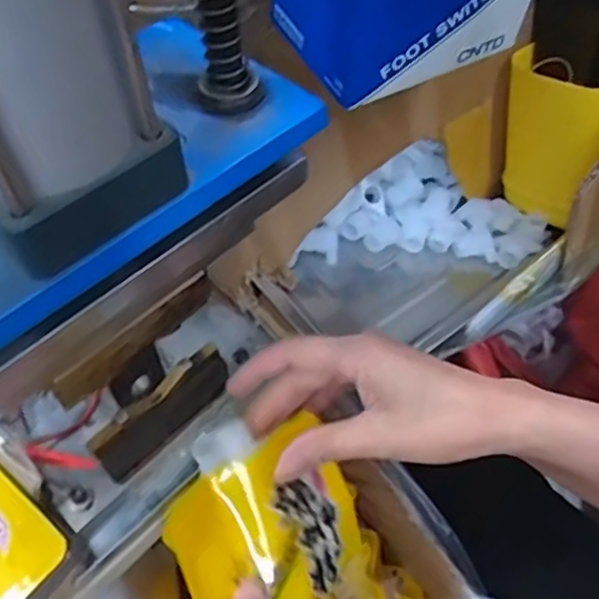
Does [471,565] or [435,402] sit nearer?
[435,402]

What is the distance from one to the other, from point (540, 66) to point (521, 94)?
46 millimetres

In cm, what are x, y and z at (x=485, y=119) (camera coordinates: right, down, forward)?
(15.5, -14.9, 51.6)

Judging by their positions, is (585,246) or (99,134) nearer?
(99,134)

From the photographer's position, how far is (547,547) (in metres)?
0.513

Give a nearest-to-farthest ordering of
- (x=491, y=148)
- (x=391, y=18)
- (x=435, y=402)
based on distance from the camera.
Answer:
(x=391, y=18), (x=435, y=402), (x=491, y=148)

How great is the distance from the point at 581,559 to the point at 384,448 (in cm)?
26.8

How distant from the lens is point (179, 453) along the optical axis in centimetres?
44.1

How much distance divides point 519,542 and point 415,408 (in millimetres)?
264

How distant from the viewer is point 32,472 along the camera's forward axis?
401 millimetres

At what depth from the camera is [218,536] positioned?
35.3cm

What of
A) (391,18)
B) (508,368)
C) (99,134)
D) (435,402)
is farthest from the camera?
(508,368)

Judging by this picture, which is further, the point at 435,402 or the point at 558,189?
the point at 558,189

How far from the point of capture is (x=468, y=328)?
1.519ft

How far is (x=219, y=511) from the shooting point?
1.166ft

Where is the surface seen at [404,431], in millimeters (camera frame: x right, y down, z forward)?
(54, 67, 331)

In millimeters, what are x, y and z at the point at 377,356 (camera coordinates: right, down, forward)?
(40, 29, 332)

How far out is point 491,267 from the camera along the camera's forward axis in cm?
52.4

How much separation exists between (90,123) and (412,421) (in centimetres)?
21.0

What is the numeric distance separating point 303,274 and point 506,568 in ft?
0.936

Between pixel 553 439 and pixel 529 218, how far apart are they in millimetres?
258

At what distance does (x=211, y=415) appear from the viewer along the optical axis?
448 millimetres

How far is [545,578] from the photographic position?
51.0cm
